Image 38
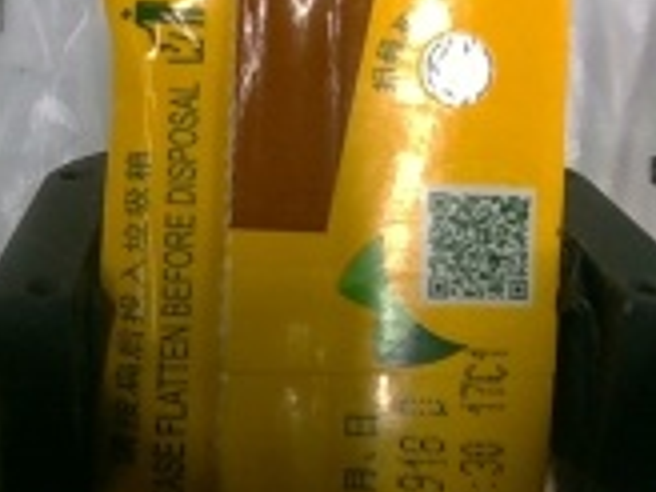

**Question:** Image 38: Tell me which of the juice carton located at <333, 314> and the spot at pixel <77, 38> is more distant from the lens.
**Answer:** The spot at pixel <77, 38>

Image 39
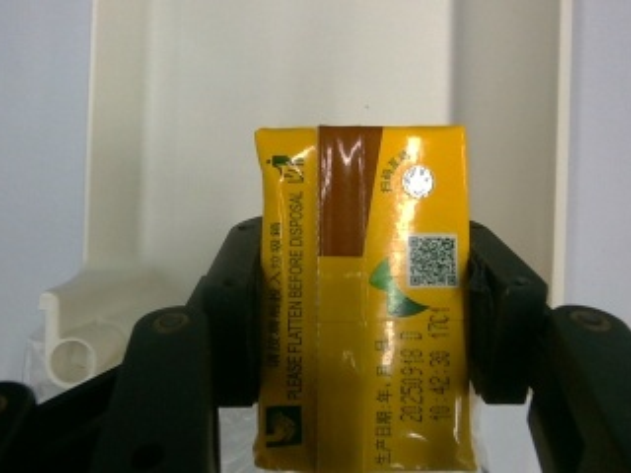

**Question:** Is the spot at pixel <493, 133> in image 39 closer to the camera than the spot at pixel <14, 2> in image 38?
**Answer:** No

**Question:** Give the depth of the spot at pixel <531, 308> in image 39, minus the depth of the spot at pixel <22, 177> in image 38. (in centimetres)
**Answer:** -11.2 centimetres

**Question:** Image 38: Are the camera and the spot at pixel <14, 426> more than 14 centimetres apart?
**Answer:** No

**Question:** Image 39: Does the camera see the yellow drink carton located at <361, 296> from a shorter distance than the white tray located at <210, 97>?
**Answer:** Yes

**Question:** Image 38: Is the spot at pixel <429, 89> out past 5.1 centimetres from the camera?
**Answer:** Yes

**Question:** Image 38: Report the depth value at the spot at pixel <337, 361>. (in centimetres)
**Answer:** Around 7.9 centimetres

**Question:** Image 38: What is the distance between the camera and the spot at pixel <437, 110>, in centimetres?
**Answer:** Around 7.7 centimetres

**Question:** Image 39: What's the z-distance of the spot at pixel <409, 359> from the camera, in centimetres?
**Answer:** Around 8.2 centimetres

